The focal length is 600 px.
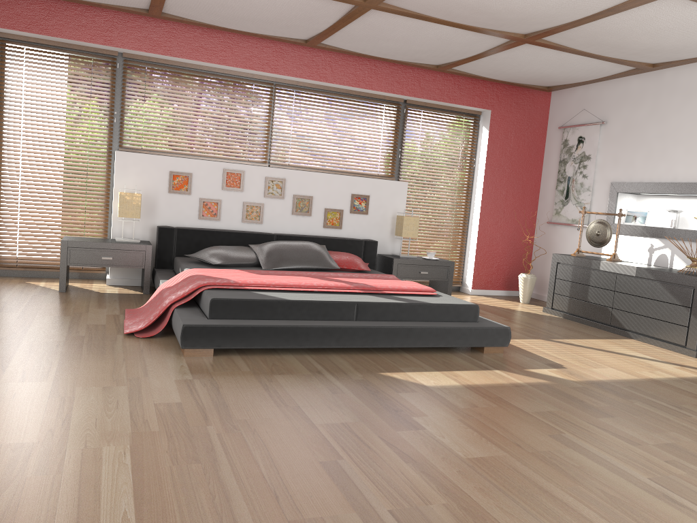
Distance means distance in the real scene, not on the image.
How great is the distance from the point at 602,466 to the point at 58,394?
7.41ft

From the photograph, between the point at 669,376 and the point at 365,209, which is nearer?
the point at 669,376

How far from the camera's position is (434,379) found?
3342 mm

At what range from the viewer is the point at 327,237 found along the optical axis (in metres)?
5.97

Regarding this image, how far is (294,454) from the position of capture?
2.20m

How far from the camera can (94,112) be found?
5466 millimetres

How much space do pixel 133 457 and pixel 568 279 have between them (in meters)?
4.79

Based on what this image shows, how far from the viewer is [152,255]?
555cm

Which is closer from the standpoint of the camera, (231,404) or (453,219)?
(231,404)

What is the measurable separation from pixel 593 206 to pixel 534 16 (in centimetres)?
275

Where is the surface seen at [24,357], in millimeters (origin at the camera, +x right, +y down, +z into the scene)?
(-1652, 488, 3080)

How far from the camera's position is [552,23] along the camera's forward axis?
4.42m

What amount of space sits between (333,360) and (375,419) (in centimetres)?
95

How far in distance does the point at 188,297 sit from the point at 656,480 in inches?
106

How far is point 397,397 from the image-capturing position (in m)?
2.97

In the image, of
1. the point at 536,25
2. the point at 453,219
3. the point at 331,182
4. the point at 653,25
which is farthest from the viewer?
the point at 453,219

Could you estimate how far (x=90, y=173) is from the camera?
18.1 ft

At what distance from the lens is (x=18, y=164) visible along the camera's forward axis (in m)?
5.36

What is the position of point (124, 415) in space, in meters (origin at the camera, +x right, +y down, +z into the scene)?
(-0.90, 0.62, 2.43)

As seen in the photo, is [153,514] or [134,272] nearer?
[153,514]

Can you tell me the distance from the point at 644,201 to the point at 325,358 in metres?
4.15

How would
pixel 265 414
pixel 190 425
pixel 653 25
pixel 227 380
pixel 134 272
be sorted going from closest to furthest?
pixel 190 425 → pixel 265 414 → pixel 227 380 → pixel 653 25 → pixel 134 272

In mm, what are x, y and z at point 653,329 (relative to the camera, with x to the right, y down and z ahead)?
(2494, 559, 4932)
